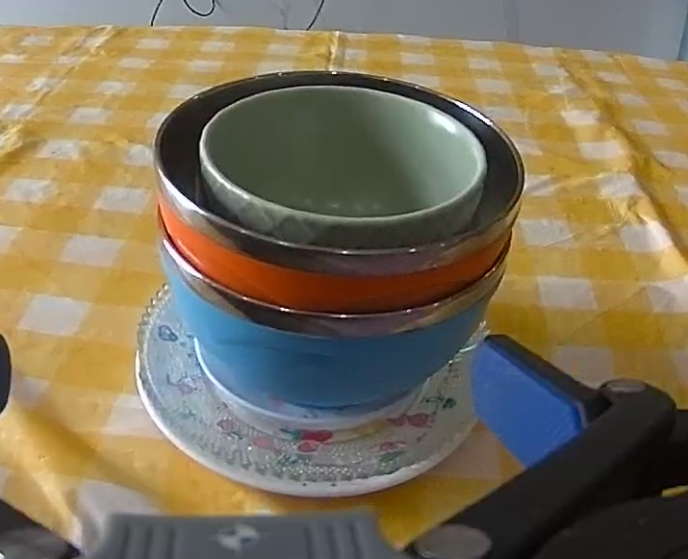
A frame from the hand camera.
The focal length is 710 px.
<question>Where in the image do you see a green bowl, and how far from the camera (in cm)? Write "NOT_FOUND" for anything that's not in the picture.</question>
<answer>(x=343, y=155), 26.3 cm</answer>
<question>nearer the camera? the spot at pixel (x=184, y=34) or the blue bowl at (x=314, y=357)
Write "NOT_FOUND" for anything that's not in the picture.</question>
<answer>blue bowl at (x=314, y=357)</answer>
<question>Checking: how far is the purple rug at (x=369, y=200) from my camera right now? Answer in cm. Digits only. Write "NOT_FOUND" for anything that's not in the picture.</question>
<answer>NOT_FOUND</answer>
<question>distance camera the orange bowl at (x=333, y=266)
Answer in cm. Digits only. Write "NOT_FOUND" for anything that's not in the picture.</question>
<answer>19.2</answer>
